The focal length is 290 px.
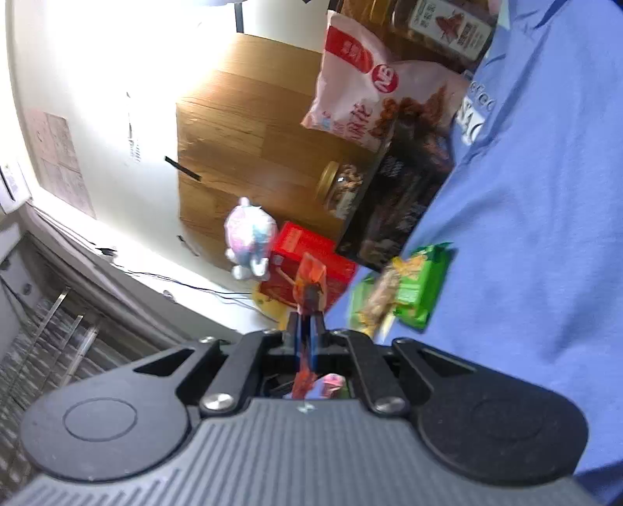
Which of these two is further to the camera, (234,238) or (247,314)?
(247,314)

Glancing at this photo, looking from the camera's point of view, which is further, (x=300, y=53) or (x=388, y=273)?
(x=300, y=53)

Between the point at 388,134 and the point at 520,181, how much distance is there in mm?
262

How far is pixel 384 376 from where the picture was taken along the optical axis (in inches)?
2.57

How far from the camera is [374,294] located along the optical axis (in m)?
0.35

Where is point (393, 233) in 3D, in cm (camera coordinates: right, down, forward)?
(12.0, -2.0, 37.4)

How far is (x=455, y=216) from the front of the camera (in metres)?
0.23

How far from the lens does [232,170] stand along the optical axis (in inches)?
26.98

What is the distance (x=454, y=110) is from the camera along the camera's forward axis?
1.106 feet

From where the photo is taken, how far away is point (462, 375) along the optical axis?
0.06m

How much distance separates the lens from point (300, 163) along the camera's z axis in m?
0.61

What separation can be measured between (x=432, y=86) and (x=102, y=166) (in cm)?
105.4

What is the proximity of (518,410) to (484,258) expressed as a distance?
0.16 meters

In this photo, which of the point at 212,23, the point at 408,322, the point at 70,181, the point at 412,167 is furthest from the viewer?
the point at 70,181

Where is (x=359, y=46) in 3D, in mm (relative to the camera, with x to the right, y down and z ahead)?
(83, -302, 351)

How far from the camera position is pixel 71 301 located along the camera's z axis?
6.645 feet

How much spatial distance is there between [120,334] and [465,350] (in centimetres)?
265.9
